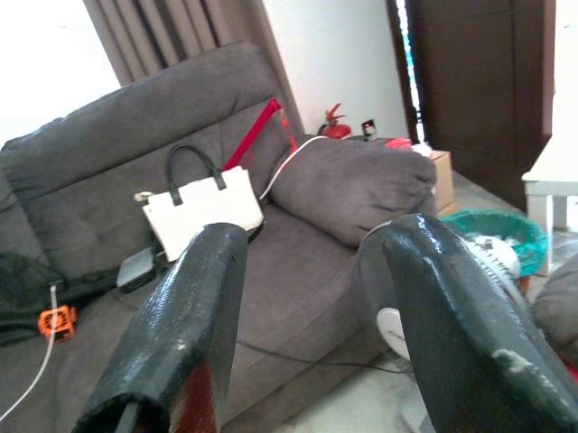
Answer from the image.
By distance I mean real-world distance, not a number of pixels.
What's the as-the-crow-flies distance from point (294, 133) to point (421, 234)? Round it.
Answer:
Approximately 120 centimeters.
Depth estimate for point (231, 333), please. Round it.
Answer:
Approximately 8 centimeters.
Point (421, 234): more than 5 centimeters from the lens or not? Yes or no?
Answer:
Yes.
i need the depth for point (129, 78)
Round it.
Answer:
Approximately 129 centimeters.
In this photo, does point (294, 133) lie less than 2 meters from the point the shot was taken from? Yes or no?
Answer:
Yes.
